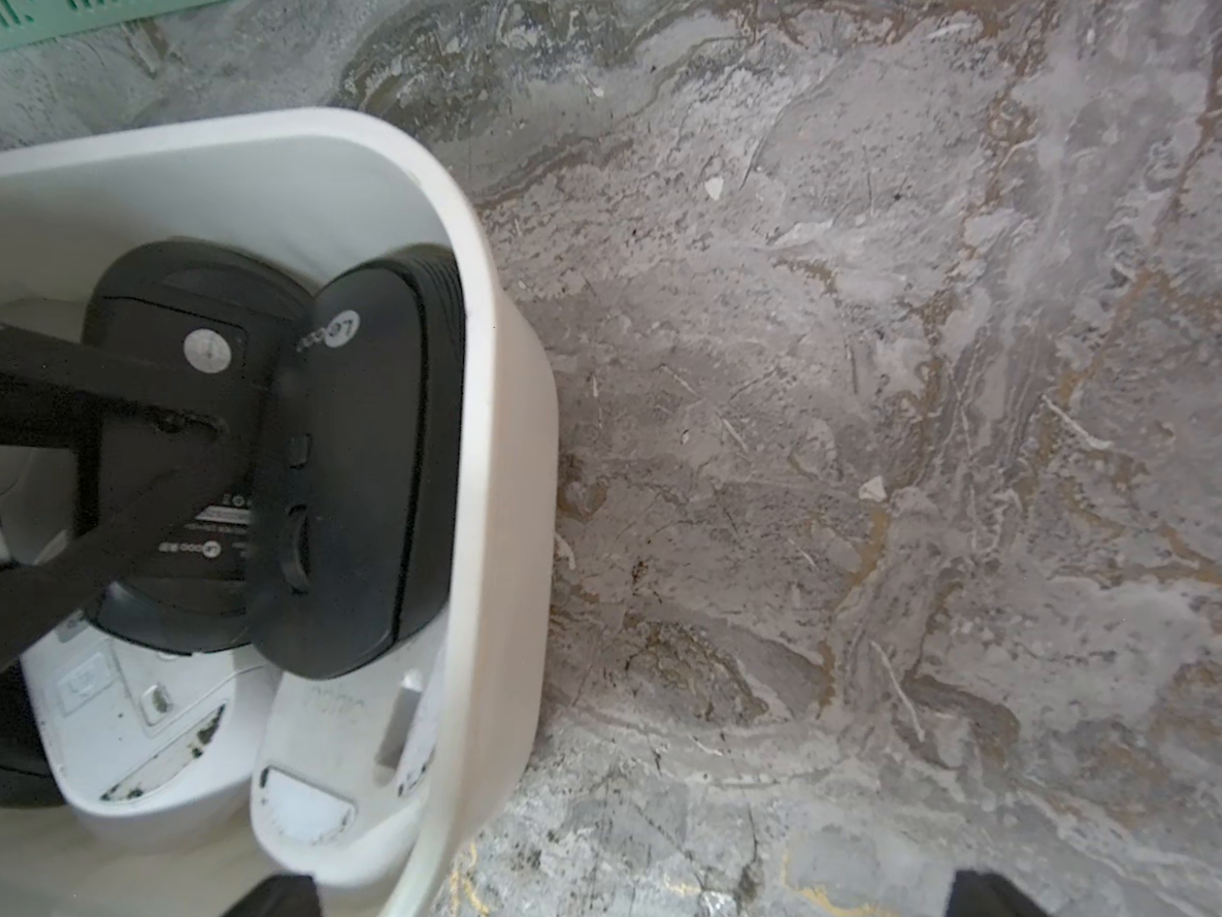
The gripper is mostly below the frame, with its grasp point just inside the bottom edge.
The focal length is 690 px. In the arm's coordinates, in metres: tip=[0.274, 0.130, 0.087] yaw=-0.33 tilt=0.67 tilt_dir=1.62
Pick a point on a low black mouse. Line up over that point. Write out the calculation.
Low black mouse: pixel (359, 431)
Where the gripper would land: (733, 788)
Offset right in the picture ≈ -0.075 m
Offset up in the picture ≈ 0.076 m
Picture right, in the arm's axes = (cos(yaw), sin(yaw)) = (cos(-0.33), sin(-0.33)) = (0.946, -0.324)
Picture up, in the arm's axes = (-sin(yaw), cos(yaw)) = (0.324, 0.946)
Move = offset right × picture right + offset up × picture up = -0.075 × (0.946, -0.324) + 0.076 × (0.324, 0.946) = (-0.046, 0.096) m
Target = tip + move = (0.274, 0.130) + (-0.046, 0.096) = (0.228, 0.226) m
Distance to move = √((-0.046)² + 0.096²) = 0.106 m
Already lined up (within 0.02 m)? 0.106 ≥ 0.02, so no
